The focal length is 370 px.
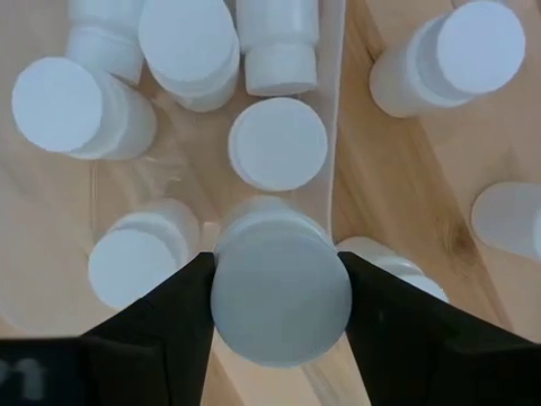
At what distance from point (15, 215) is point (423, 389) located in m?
0.230

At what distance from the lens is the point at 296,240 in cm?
8.9

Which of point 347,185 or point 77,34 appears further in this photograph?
point 347,185

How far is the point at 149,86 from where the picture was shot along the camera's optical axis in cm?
20.2

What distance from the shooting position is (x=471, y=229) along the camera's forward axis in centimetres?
23.1

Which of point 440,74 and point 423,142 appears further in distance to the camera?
point 423,142

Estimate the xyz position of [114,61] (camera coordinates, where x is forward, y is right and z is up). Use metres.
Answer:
(0.165, -0.072, 0.066)

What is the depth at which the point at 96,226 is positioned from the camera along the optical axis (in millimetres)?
211

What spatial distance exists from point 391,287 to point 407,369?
0.017 meters

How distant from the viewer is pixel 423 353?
6.5 cm

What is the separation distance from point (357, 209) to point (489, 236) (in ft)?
0.248

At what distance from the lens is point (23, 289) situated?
212 mm

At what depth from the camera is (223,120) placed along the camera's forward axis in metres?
0.210

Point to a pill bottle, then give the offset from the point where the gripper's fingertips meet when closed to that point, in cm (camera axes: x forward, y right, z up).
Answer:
(278,288), offset (-2.1, -0.1, 0.0)

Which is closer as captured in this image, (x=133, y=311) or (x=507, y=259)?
(x=133, y=311)

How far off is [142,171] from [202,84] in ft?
0.292

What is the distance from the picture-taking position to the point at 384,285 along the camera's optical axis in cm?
8.2

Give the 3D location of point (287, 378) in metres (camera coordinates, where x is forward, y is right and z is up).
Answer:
(0.232, 0.011, -0.112)
